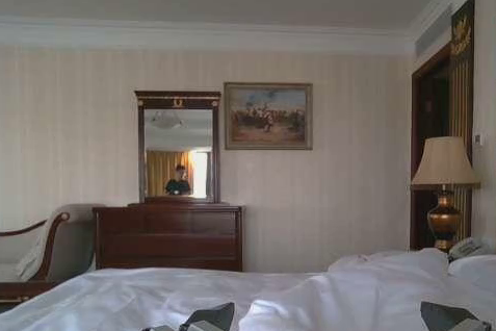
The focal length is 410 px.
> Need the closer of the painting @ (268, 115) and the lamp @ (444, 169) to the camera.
lamp
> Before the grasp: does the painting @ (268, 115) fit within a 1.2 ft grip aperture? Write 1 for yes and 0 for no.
0
